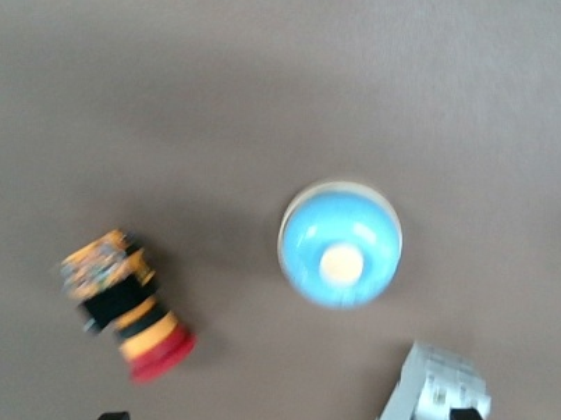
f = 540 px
How far from the camera would you say the point at [553, 417] is, in centimeters?
=> 30.2 cm.
Please report the distance between the lens and the point at [347, 255]. Measure in centimeters.
=> 24.9 cm.
Depth order question: does the point at [341, 274] come after the point at [183, 303] going away from the camera? Write 1 for yes and 0 for no.
=> 0
How far away does the point at [306, 82] sit from the point where this was shot, in centimeters?
=> 27.0 cm.
How far is the point at [341, 274] from the point at [510, 278], in centimeters?
=> 10.3 cm.
How far from the camera would you say the point at [414, 310] is, in centimeters?
=> 29.5 cm.
How far is the point at [510, 278] from where the picture was taken, in centimeters?
=> 28.4 cm.
